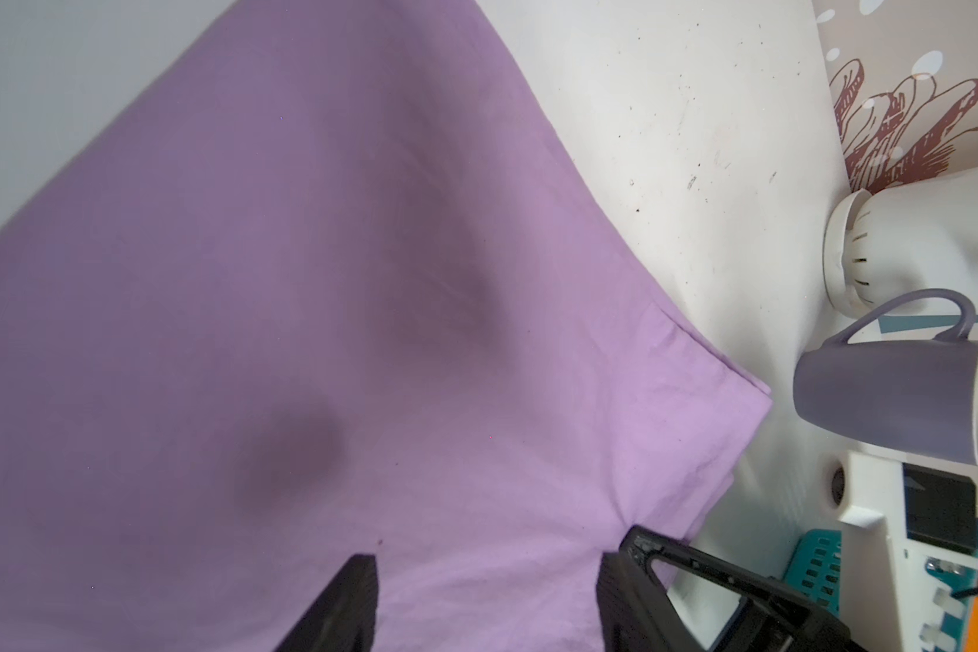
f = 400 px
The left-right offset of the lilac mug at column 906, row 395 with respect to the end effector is 295 mm right.
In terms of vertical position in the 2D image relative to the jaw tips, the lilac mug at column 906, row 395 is further up.
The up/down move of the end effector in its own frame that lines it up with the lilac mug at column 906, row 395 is 68 mm down.
